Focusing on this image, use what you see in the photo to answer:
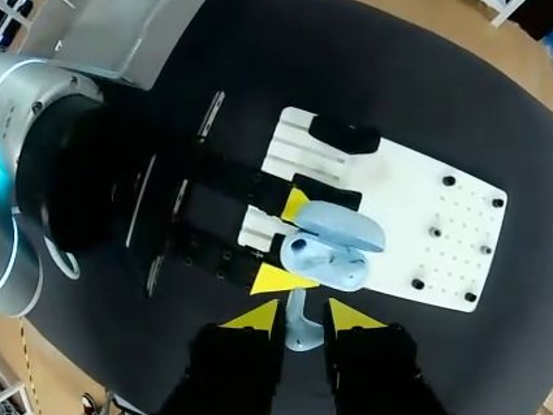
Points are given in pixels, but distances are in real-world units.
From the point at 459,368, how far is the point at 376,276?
7.93 inches

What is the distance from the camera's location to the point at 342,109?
0.284 m

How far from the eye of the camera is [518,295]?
0.256m

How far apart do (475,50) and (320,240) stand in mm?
1512

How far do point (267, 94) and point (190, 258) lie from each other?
0.696 feet

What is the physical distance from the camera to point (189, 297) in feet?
0.971

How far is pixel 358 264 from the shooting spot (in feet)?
0.443

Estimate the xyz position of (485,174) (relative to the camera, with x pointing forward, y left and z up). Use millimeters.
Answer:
(265, -255, 40)

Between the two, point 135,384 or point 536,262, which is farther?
point 135,384

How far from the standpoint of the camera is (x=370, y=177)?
0.896ft

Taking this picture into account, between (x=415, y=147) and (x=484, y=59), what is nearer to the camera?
(x=415, y=147)

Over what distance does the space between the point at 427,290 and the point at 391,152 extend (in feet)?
0.527

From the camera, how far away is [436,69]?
27.2 cm

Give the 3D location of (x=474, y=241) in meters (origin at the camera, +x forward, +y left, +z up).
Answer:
(0.260, -0.229, -0.041)

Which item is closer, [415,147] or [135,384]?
[415,147]

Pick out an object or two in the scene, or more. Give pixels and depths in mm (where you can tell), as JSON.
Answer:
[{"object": "open blue earbud case", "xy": [332, 250], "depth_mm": 138}, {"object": "white board", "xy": [433, 225], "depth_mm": 266}, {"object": "pale earbud", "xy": [303, 327]}]

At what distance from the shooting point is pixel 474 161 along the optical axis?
26.7 cm

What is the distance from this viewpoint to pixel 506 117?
0.260 m
